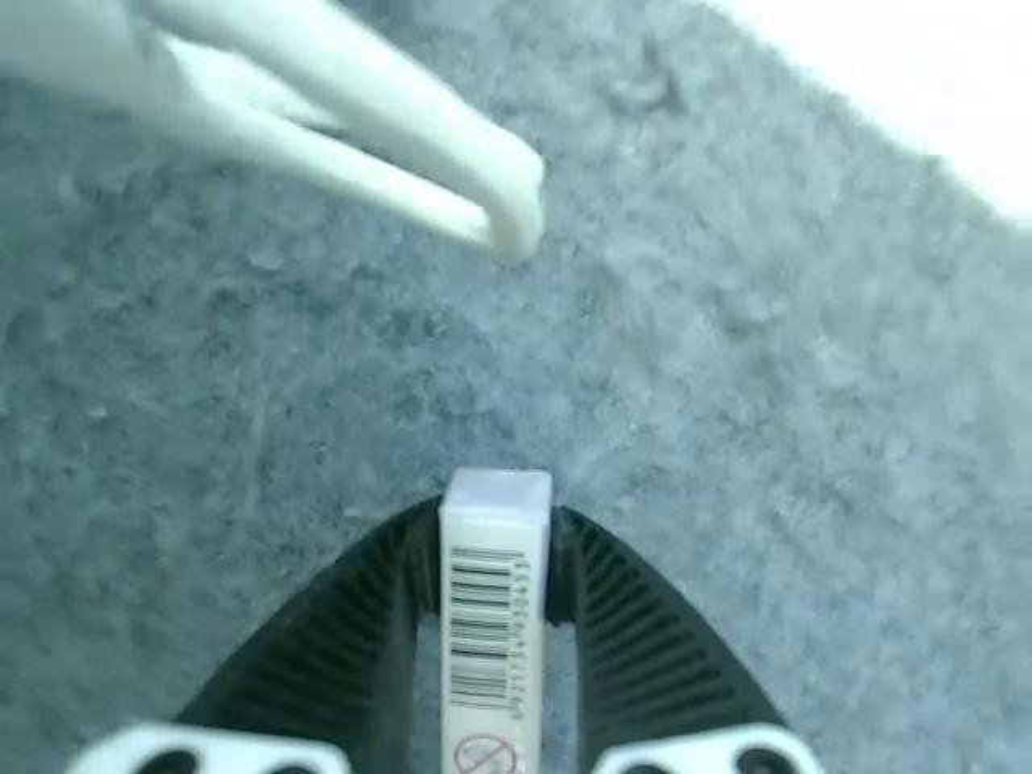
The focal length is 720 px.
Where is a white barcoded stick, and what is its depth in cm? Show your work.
Position in the image: (495, 511)
Edges: (442, 621), (544, 621)
Span in pixels = 544 − 442 = 102 px
Physical span ≈ 1.7 cm
Depth = focal length × physical span / span in pixels = 720 × 1.7 / 102 = 12.0 cm
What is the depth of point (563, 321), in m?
0.16
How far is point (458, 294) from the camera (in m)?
0.16
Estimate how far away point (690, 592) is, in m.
0.16
